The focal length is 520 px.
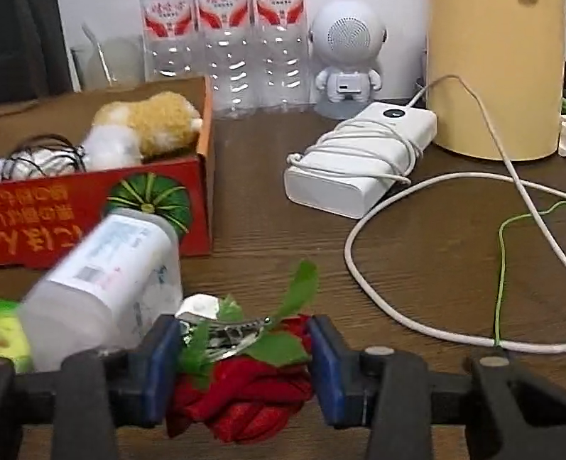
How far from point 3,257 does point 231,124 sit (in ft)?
1.078

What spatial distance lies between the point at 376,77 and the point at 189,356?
0.533 m

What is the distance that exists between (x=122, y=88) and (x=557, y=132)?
17.16 inches

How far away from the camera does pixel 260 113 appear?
2.057 feet

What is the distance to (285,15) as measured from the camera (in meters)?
0.547

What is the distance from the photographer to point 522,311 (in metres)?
0.282

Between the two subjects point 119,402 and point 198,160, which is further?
point 198,160

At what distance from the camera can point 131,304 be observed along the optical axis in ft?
0.743

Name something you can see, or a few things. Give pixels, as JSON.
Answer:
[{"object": "looped white cable", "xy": [513, 259]}]

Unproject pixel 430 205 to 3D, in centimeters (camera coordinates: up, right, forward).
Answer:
(1.8, 11.3, 39.5)

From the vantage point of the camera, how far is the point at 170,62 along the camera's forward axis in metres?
0.569

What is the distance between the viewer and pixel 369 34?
0.549 metres

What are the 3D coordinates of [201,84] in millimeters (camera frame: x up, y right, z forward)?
(145, -81, 512)

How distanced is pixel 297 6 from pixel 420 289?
0.374 meters

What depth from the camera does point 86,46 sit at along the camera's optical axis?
0.575 meters

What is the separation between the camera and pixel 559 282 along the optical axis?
0.992ft

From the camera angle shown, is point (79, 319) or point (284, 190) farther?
point (284, 190)

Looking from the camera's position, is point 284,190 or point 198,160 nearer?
point 198,160
